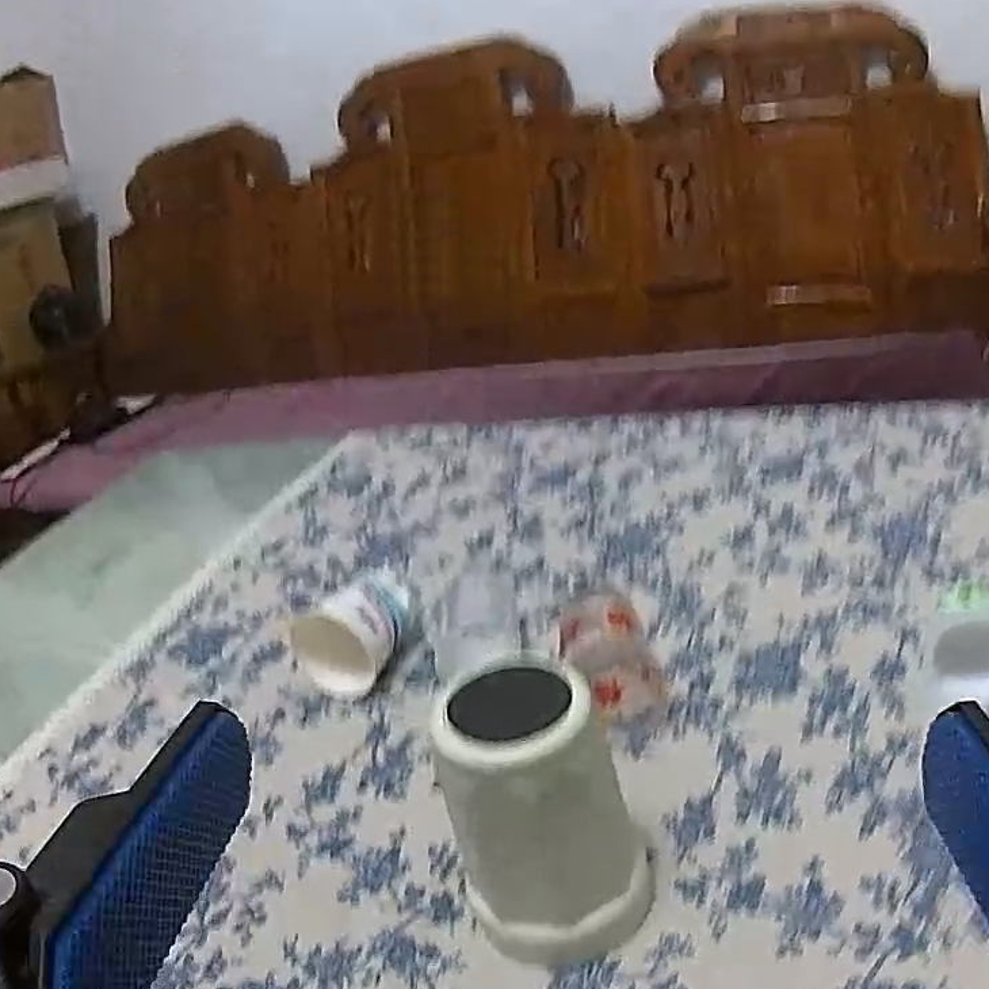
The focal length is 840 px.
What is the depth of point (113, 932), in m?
0.070
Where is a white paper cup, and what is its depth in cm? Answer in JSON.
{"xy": [354, 634], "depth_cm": 55.0}
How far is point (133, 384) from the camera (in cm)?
203.2
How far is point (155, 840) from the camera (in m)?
0.082
